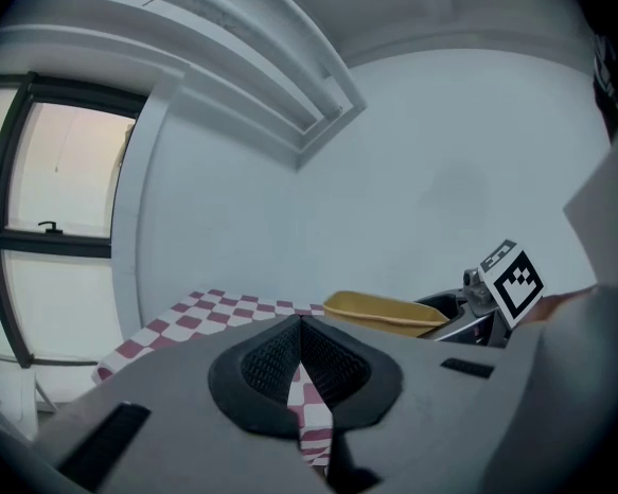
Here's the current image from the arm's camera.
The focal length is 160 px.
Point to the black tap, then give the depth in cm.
no black tap visible
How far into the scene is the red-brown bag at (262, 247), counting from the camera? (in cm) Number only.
red-brown bag not visible
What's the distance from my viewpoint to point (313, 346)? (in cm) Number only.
8.7
